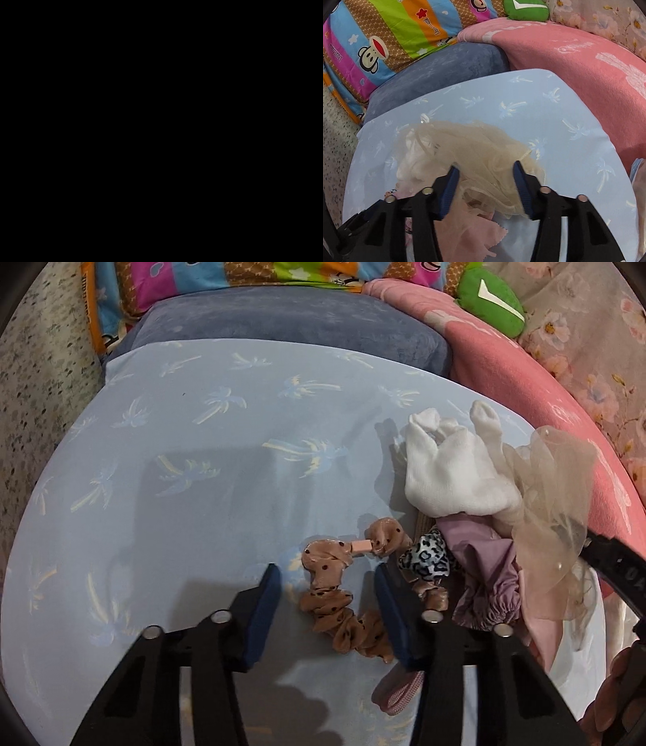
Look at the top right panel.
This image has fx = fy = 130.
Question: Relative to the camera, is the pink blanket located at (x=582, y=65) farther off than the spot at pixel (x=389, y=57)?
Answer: No.

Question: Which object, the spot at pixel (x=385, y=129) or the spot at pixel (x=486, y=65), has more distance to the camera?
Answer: spot at pixel (x=486, y=65)

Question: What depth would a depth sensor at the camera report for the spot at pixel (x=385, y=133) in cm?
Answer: 28.0

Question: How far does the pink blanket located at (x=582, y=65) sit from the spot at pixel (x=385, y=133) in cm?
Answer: 53.7

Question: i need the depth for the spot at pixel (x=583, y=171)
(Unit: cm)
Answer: 13.4

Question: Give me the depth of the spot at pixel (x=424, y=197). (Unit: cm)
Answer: 6.7

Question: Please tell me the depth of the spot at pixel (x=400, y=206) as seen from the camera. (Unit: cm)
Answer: 6.3

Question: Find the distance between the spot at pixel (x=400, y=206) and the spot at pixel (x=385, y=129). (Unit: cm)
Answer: 31.7

